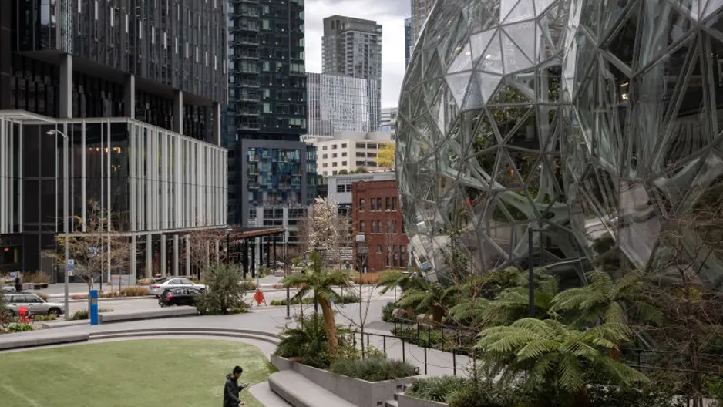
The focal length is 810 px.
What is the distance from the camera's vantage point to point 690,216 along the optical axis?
1507 cm

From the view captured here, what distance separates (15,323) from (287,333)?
16505mm

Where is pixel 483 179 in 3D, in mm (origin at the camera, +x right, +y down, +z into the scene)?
(4333, -836, 28941)

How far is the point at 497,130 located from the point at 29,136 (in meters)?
49.4

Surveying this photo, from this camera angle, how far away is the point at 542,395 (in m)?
14.7

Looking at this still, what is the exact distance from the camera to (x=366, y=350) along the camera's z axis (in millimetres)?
23628

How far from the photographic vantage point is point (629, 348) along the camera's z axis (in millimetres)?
18161

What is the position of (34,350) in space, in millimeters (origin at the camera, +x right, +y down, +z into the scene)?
(-11707, 5251, 29171)

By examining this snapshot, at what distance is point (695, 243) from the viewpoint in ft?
50.5

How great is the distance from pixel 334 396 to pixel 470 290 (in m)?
5.99

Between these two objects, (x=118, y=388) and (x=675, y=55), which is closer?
(x=675, y=55)

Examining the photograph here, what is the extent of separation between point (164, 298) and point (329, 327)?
22756 mm

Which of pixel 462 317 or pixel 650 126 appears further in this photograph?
pixel 462 317

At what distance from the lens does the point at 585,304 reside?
1731 centimetres

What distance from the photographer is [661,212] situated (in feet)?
54.7

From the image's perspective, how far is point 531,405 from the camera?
14.9 m

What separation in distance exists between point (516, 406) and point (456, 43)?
20268mm

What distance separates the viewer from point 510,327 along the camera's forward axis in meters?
14.5

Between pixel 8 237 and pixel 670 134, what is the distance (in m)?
59.9

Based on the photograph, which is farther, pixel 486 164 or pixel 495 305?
pixel 486 164

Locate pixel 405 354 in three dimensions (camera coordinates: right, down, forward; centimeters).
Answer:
(130, 451, 2441)

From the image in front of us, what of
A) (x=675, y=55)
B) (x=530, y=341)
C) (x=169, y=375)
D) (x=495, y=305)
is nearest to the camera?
(x=530, y=341)

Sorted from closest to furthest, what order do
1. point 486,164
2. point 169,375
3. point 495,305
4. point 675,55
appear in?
point 675,55
point 495,305
point 169,375
point 486,164
